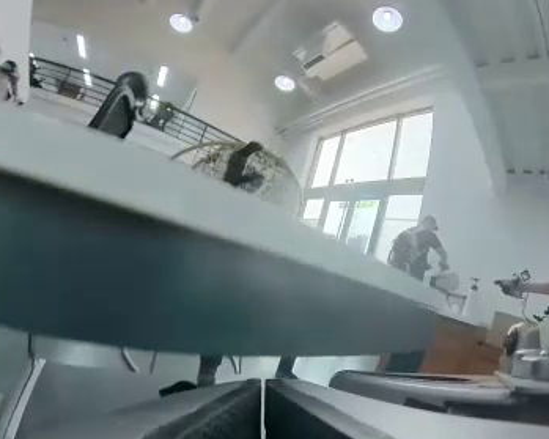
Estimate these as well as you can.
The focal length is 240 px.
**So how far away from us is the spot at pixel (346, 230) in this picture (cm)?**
~520.9cm

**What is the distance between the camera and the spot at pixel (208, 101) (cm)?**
~606.4cm

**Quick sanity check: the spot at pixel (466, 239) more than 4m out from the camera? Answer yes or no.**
No

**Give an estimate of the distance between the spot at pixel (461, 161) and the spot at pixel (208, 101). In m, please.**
~5.820m

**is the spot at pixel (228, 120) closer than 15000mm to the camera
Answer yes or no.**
Yes

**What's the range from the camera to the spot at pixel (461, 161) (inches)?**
~129.6in

